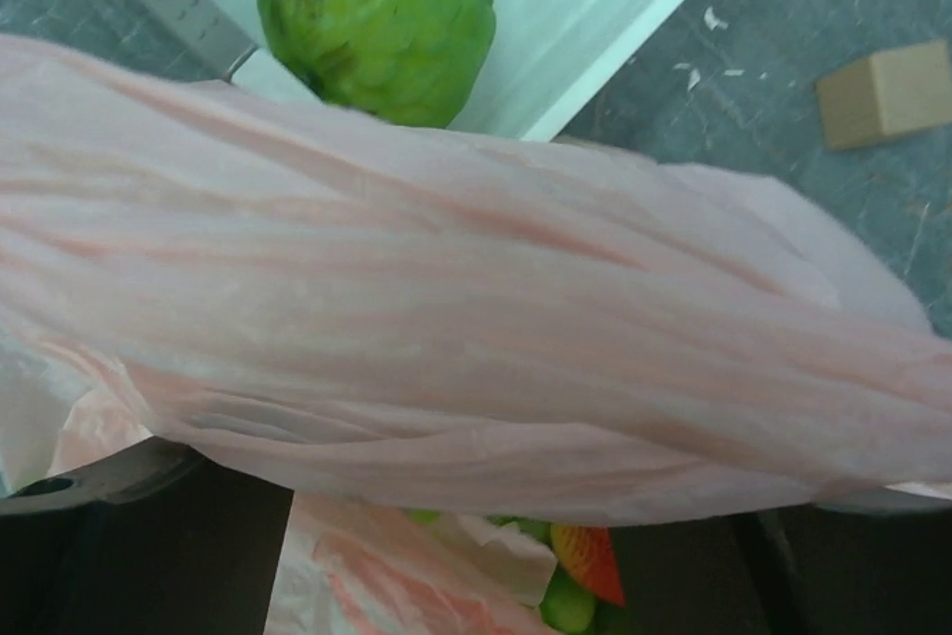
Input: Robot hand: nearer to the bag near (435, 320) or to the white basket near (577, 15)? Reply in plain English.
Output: the bag
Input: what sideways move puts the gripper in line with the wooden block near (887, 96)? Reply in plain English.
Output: 160 mm to the right, roughly.
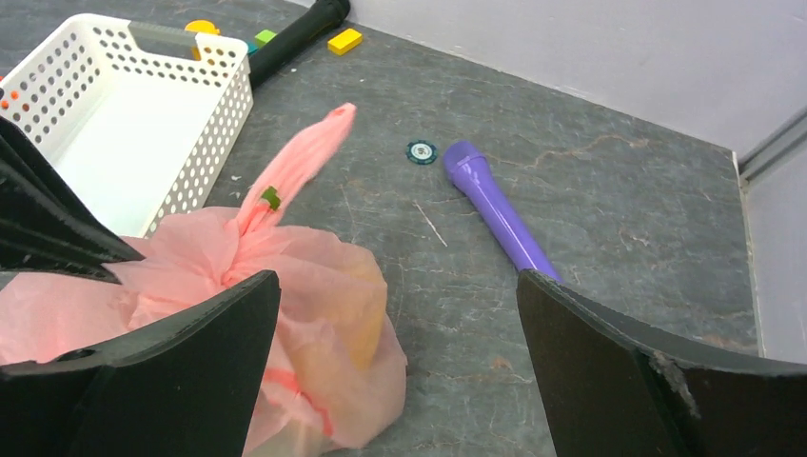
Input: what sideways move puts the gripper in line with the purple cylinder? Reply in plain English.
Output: 74 mm to the right, roughly.
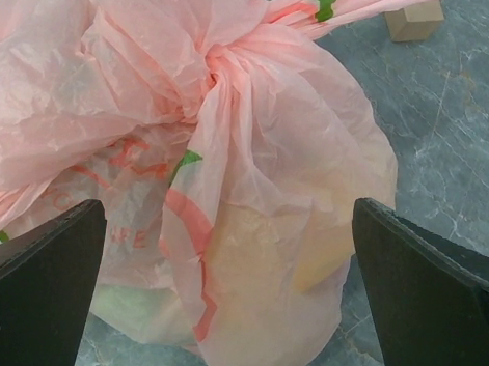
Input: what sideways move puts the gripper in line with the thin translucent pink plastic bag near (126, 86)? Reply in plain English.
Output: 32 mm to the left, roughly.
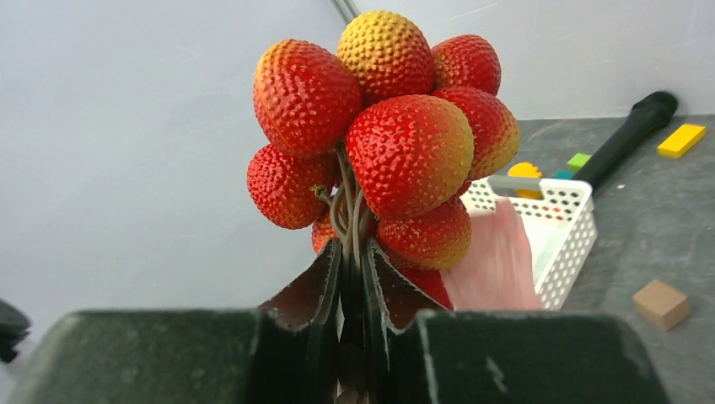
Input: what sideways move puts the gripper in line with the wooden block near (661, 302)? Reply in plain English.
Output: 296 mm to the right, roughly.
